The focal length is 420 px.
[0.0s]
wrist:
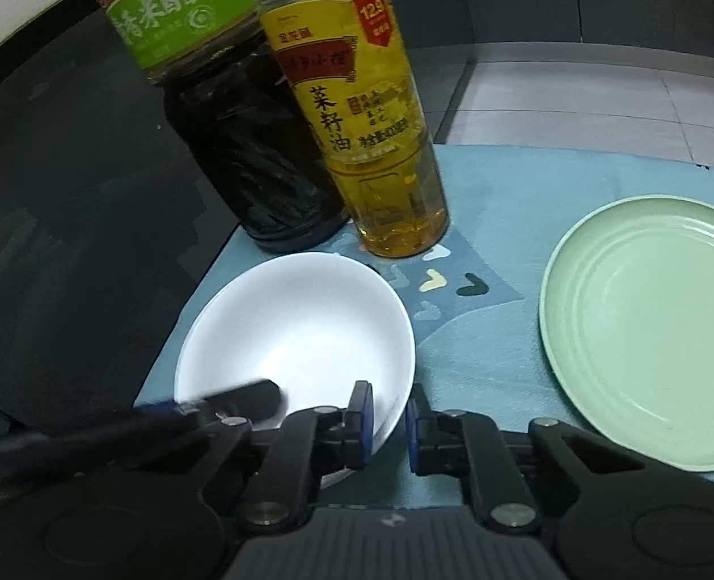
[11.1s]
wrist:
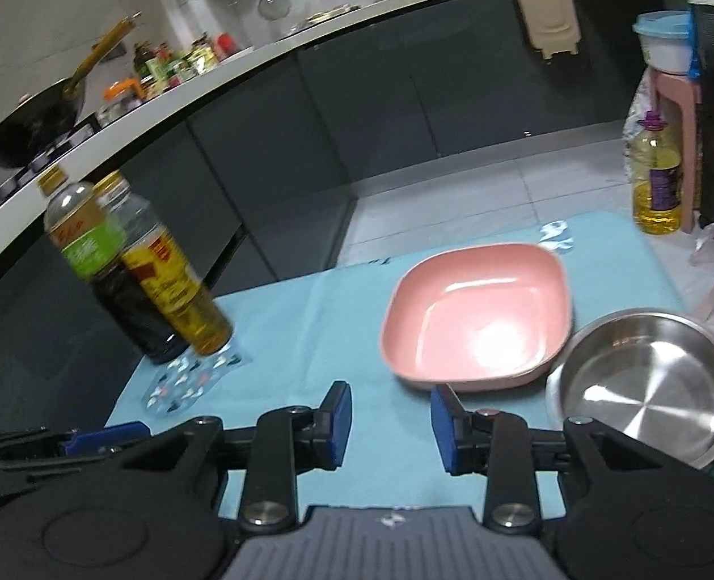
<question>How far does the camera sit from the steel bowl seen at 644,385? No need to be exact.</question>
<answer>221 mm</answer>
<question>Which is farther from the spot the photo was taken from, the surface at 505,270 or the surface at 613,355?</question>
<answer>the surface at 505,270</answer>
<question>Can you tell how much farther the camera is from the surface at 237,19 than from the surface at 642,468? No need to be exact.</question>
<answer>1730 mm</answer>
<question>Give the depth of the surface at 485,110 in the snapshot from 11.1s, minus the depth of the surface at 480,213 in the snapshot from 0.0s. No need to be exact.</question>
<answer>1236 mm</answer>
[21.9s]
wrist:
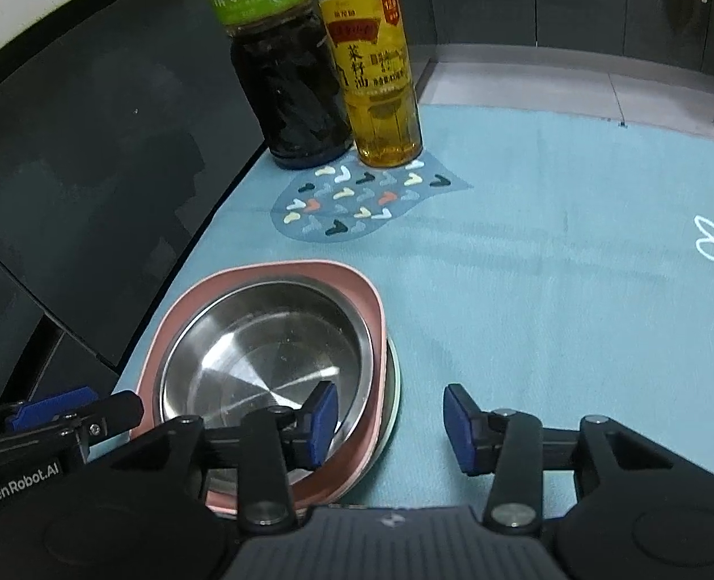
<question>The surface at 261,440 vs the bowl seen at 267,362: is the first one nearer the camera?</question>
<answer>yes</answer>
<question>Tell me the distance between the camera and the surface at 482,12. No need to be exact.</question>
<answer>1271 mm</answer>
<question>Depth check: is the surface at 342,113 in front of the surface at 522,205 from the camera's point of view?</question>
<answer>no</answer>
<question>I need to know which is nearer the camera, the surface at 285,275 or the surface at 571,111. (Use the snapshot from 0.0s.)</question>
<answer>the surface at 285,275</answer>
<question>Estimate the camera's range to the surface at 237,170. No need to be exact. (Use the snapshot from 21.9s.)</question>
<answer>551 mm</answer>
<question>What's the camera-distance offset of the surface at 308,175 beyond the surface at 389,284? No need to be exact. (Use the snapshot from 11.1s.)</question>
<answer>983 mm</answer>
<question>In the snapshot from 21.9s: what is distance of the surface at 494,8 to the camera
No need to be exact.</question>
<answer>1242 mm</answer>
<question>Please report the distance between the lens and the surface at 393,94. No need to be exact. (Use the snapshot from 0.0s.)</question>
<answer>164 mm</answer>
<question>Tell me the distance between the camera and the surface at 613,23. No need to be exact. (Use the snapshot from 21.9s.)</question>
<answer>1087 mm</answer>
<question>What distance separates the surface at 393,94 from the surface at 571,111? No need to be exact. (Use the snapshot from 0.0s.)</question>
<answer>1178 mm</answer>
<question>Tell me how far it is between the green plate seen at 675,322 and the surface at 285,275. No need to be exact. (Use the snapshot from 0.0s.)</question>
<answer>178 mm</answer>
